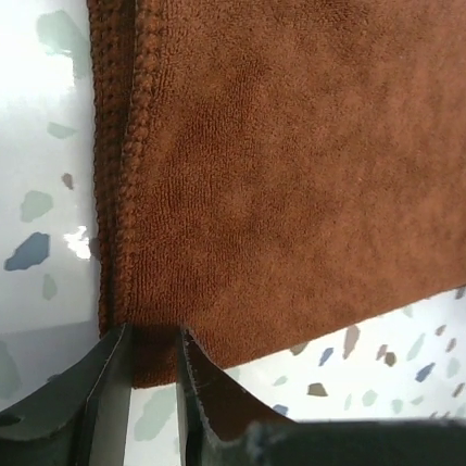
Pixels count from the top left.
hmm, the brown towel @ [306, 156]... left of my hand or right? Tell me briefly. Hmm, right.
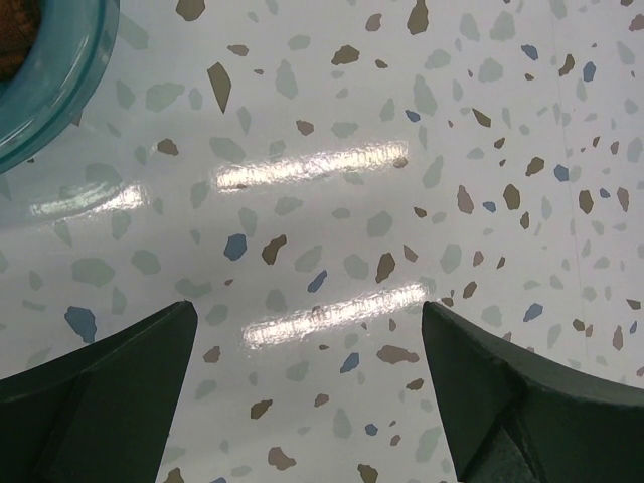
hmm, the brown towel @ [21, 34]... left of my hand or right? Tell me briefly. Hmm, left.
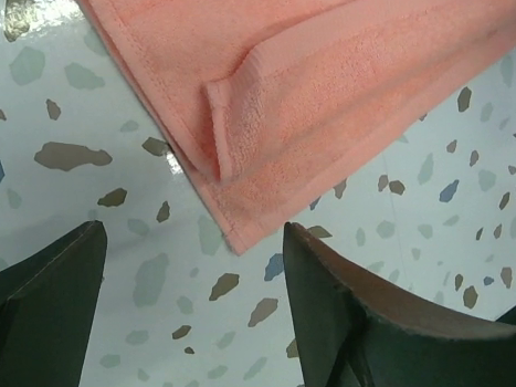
hmm, the pink towel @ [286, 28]... left of my hand or right? Tell me briefly. Hmm, right.
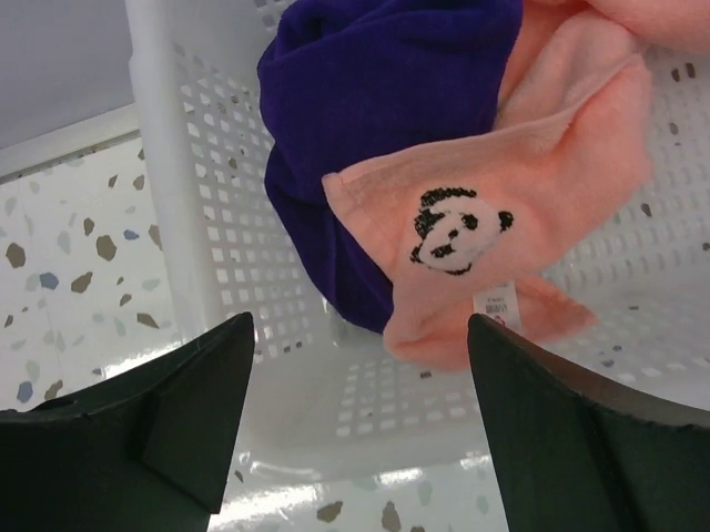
hmm, the white care label... left of my hand or right? Tell me briefly. Hmm, right.
